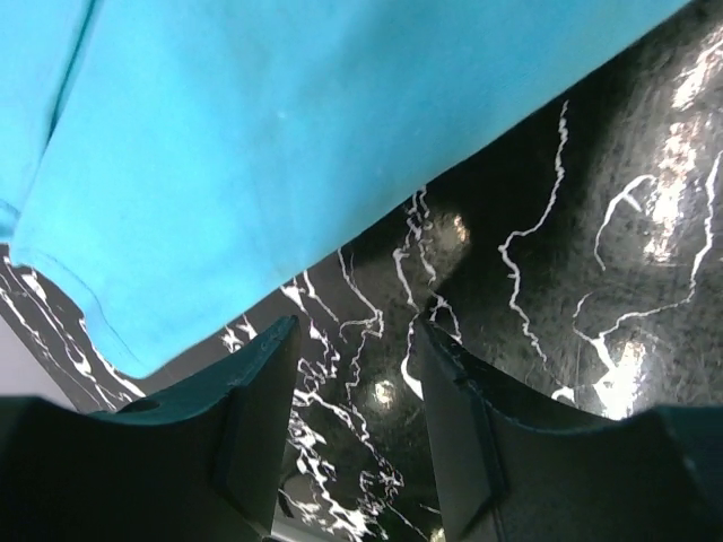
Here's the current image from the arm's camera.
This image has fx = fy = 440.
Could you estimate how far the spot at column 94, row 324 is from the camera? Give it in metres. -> 0.235 metres
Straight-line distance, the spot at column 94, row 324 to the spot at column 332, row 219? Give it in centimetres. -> 17.3 centimetres
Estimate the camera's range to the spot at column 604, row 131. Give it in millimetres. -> 99 millimetres
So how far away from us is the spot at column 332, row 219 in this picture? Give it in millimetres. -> 137 millimetres
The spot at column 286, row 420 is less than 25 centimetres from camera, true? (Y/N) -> Y
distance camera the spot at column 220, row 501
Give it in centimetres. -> 7.3 centimetres
